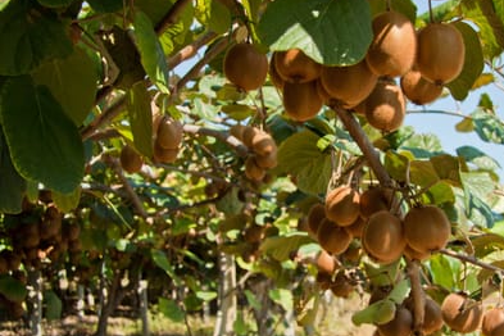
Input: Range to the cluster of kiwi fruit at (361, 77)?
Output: Close to 904mm.
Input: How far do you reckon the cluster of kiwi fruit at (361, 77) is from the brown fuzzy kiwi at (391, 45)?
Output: Around 44mm.
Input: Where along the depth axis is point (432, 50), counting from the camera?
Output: I'd say 927mm.
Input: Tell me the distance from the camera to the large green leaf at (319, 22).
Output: Looks like 851mm.
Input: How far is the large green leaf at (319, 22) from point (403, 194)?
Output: About 381mm apart.
